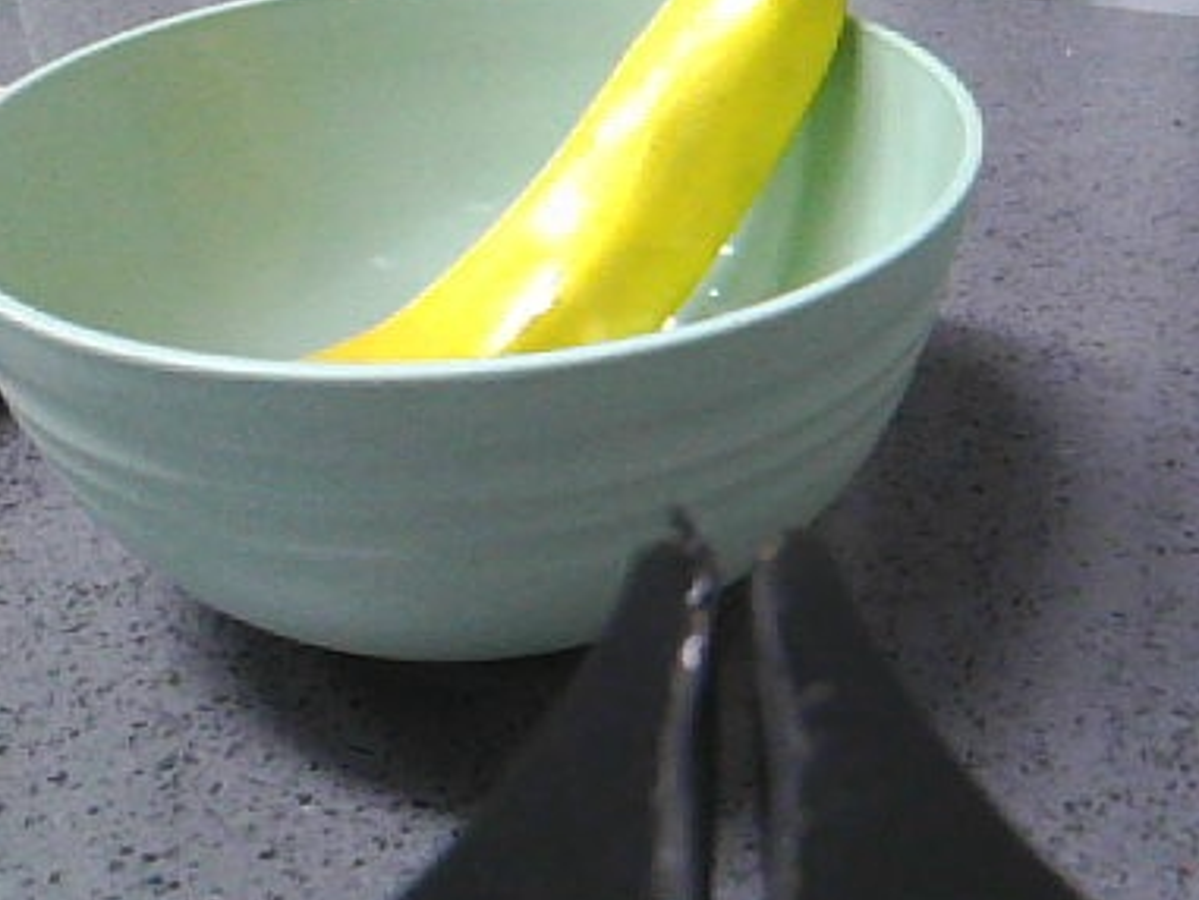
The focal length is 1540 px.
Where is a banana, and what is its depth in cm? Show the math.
Position in the image: (599, 250)
Endpoints: (572, 130), (709, 265)
Span in pixels = sqrt((709 - 572)**2 + (265 - 130)**2) = 192 px
True span ~ 4.2 cm
Depth = focal length * true span / span in pixels = 1540 * 4.2 / 192 = 33.7 cm
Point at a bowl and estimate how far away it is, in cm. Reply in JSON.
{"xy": [231, 180], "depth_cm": 36.7}
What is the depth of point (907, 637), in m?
0.30
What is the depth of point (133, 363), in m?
0.21
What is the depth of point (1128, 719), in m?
0.28
